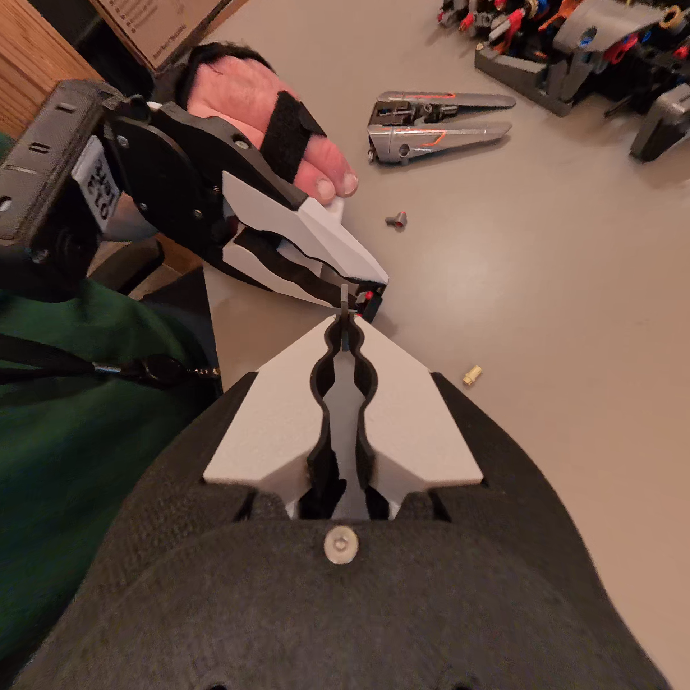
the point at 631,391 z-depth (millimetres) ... 143
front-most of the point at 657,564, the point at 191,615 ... point at 191,615
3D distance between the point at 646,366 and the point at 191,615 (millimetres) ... 202
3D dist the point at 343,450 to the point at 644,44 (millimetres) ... 305
